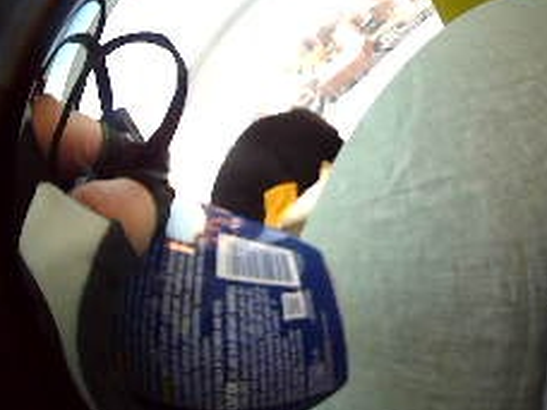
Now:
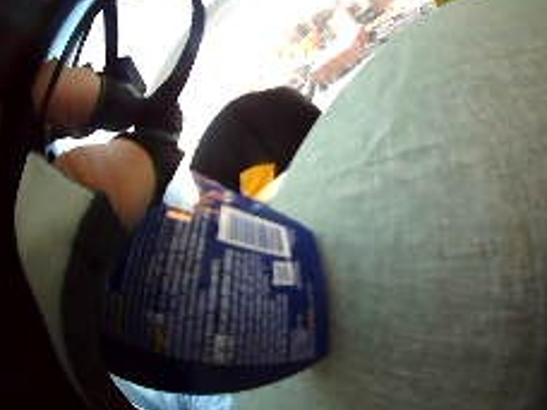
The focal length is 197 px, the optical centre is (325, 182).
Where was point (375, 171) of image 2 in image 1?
[400, 199]
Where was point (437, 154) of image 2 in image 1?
[451, 184]
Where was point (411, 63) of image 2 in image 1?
[424, 93]
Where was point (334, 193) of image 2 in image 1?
[364, 217]
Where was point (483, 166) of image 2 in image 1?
[488, 194]
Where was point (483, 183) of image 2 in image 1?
[487, 209]
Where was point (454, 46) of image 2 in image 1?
[462, 76]
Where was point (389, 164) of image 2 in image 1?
[412, 193]
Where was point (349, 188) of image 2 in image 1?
[377, 213]
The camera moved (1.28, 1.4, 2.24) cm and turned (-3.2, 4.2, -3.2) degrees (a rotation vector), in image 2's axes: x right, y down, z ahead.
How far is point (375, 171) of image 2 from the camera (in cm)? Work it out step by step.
Same point in image 1: (400, 199)
Lens distortion: small
Without the rotation = (400, 199) rotated by (3.2, -4.2, 3.2) degrees = (383, 191)
Disparity in y = 191 − 171 = 20 px
Pixels from centre = 191 − 182 = 9 px
Depth = (focal length × move down − pixels from centre × move ahead) ÷ disparity = (197 × 1.4 − 9 × 2.24) ÷ 20 = (275.8 − 20.16) ÷ 20 = 255.64 ÷ 20 = 12.8 cm
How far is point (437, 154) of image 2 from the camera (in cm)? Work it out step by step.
Same point in image 1: (451, 184)
Lens distortion: too large to triangulate
Depth ≈ 9.0 cm
